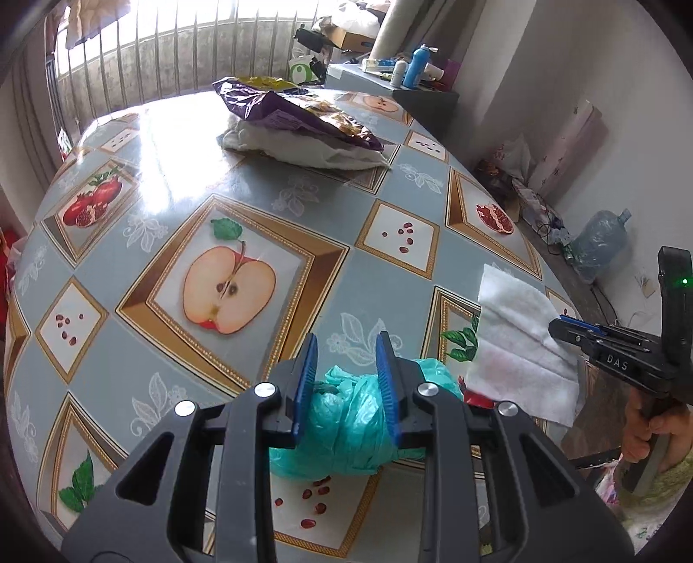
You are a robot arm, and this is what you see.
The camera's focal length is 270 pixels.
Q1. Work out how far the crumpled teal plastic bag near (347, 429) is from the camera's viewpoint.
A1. 9.5cm.

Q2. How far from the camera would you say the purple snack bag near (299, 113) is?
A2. 21.1cm.

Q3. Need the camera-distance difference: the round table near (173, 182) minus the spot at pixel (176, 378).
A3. 8.6cm.

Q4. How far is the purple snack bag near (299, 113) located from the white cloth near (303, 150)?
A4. 3.8cm.

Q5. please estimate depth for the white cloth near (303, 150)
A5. 23.4cm.

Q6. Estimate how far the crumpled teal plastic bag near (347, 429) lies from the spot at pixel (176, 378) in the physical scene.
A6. 10.9cm.

